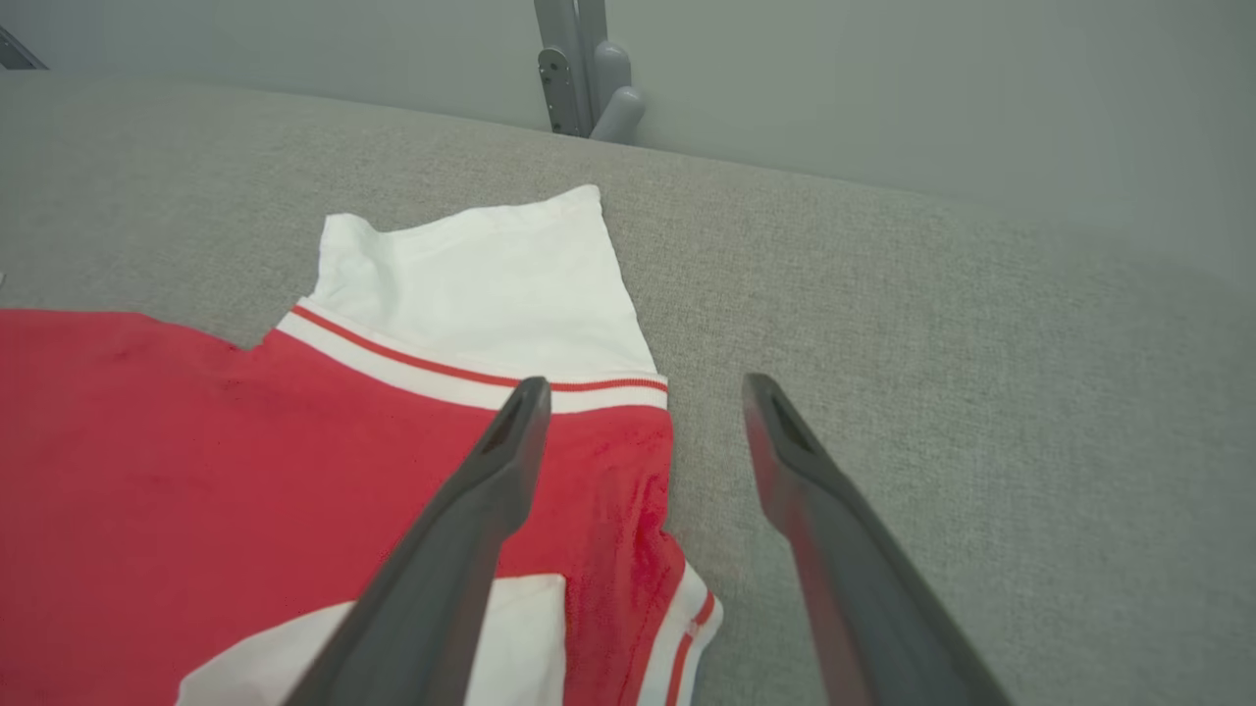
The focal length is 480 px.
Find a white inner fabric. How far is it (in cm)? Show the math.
Position in the image: (491, 285)
Edge pixels: (334, 312), (621, 278)
Size in pixels = √((621 - 334)² + (312 - 278)²) = 289 px
True size ≈ 12.5 cm
Distance from the camera = focal length · true size / size in pixels = 480 · 12.5 / 289 = 20.8 cm
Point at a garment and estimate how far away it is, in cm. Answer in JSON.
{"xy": [224, 472], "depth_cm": 17.6}
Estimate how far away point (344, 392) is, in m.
0.189
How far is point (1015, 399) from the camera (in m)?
0.186
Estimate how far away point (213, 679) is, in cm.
14.4
